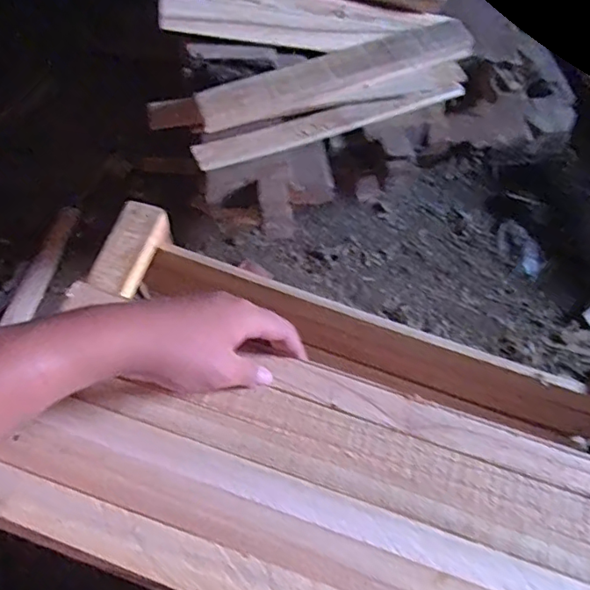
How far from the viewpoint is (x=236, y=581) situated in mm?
376

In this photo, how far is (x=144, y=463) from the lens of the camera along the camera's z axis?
1.342 feet

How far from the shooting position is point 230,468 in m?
0.41

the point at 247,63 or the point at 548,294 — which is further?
the point at 548,294

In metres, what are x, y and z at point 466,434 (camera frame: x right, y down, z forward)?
(0.140, 0.113, 0.439)

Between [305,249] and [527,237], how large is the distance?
15.22 inches

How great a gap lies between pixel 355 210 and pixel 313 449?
0.59 metres

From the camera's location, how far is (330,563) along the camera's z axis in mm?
384

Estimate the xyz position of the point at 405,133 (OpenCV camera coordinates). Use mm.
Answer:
(115, -169, 564)

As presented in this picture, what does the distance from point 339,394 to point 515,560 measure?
0.579ft

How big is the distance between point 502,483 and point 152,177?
80.2 centimetres

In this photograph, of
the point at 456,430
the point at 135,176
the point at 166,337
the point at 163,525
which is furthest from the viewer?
the point at 135,176

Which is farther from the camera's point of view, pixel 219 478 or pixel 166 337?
pixel 219 478

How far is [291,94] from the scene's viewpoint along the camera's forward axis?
0.54 metres

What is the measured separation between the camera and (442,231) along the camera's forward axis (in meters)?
0.94

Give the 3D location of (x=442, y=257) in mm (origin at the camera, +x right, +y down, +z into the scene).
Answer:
(252, -64, 919)

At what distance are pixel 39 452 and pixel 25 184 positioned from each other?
2.081 ft

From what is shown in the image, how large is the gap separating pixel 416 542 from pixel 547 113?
68.9cm

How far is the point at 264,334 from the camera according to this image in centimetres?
42.3

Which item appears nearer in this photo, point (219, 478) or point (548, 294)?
point (219, 478)

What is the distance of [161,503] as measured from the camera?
0.40m

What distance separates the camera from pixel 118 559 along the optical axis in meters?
0.38

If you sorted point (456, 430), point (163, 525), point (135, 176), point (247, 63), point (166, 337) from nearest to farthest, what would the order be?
point (166, 337), point (163, 525), point (456, 430), point (247, 63), point (135, 176)
